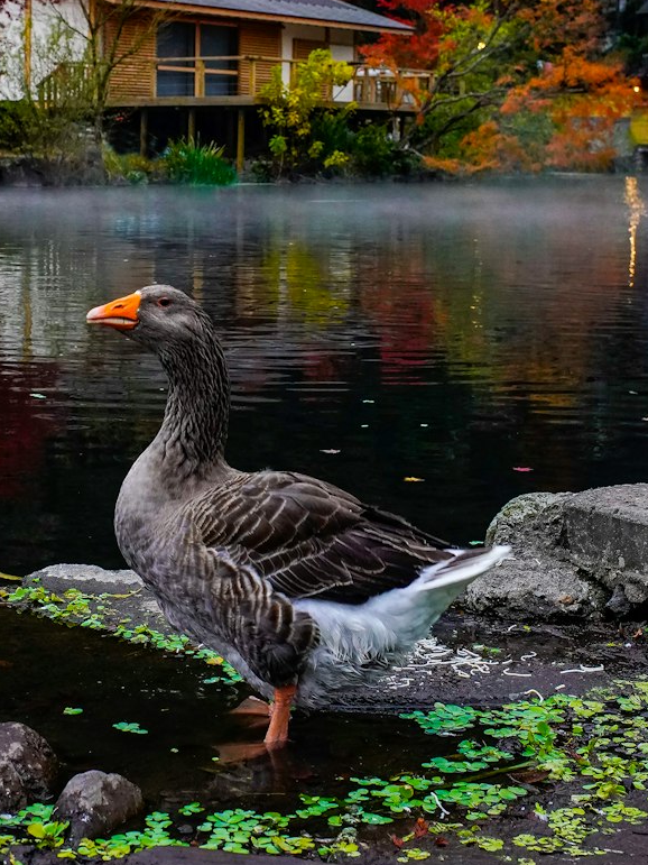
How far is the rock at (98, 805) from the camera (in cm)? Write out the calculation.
Edge pixels: (54, 805), (143, 805)
Real span ~ 22.0 cm
Span in the image = 143 - 54 = 89 px
Focal length ~ 1530 px
Depth = focal length * real span / span in the image = 1530 * 22.0 / 89 = 378.2 cm
